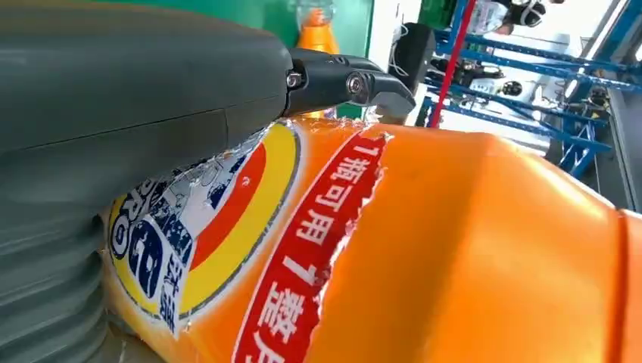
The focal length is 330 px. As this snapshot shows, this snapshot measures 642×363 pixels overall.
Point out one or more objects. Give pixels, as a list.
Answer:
- bottle [454,249]

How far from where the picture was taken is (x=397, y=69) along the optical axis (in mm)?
1035
